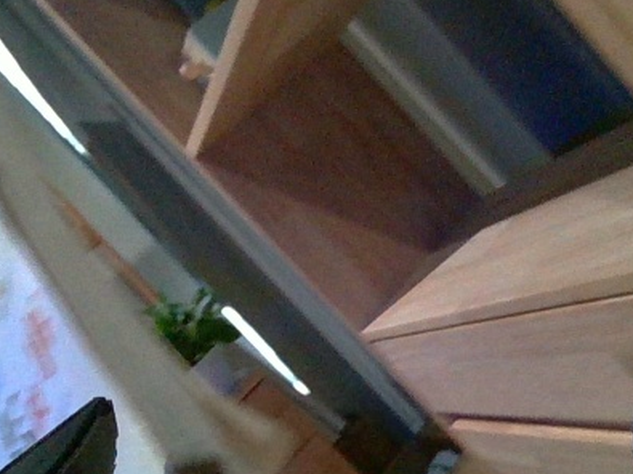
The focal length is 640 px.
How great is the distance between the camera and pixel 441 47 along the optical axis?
947 mm

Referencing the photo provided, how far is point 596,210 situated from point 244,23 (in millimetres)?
340

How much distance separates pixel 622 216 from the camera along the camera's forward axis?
0.501m

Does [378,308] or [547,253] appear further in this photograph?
[378,308]

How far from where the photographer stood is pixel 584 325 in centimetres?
49.1

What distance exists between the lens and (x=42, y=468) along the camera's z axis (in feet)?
0.257

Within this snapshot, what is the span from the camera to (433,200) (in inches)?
36.07

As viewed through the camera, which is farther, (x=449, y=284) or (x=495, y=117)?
(x=495, y=117)

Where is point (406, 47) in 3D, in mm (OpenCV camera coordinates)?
(137, -289, 992)

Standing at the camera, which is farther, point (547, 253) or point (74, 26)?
point (74, 26)

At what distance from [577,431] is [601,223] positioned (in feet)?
0.760

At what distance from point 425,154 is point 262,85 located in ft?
0.922

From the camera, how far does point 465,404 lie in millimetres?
764

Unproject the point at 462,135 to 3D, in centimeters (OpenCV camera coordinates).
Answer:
(23.3, -16.2, 103.1)

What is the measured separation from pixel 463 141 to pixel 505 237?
37.1cm

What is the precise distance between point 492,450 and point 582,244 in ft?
1.305

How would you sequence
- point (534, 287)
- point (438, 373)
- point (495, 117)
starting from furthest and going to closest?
point (495, 117)
point (438, 373)
point (534, 287)

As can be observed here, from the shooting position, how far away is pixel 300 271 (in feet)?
2.712

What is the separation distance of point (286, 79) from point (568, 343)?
19.50 inches

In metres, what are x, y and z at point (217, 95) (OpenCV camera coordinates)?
(-0.101, -0.144, 0.661)

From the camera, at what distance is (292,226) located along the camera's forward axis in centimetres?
83.5

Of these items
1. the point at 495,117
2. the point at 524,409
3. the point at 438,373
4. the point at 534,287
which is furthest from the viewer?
the point at 495,117

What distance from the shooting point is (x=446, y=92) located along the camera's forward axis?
3.278 ft
